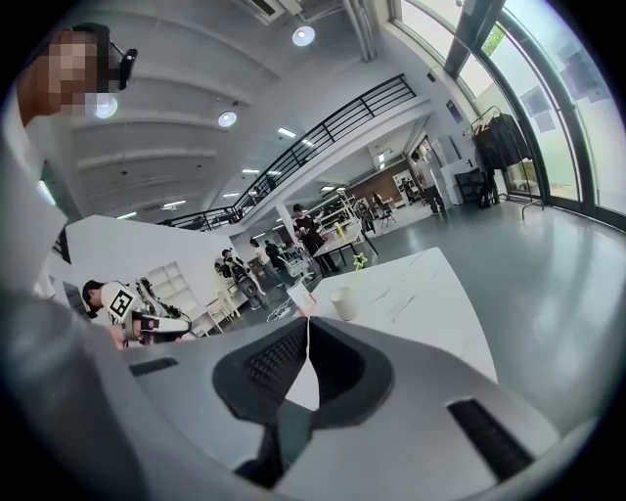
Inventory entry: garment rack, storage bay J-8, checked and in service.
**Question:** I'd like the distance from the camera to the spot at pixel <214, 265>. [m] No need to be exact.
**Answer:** About 3.5 m.

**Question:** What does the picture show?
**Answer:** A fisheye view from a gripper shows a white table in a large, bright workspace with several people, a railed upper level and tall windows.

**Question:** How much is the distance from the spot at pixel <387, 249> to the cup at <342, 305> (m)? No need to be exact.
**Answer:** approx 3.0 m

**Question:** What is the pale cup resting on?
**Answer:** The pale cup is on the white table.

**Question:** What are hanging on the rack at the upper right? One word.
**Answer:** Clothes

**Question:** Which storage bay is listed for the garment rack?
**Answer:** Bay J-8

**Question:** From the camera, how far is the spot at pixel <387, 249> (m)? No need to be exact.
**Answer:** The depth is 3.0 m.

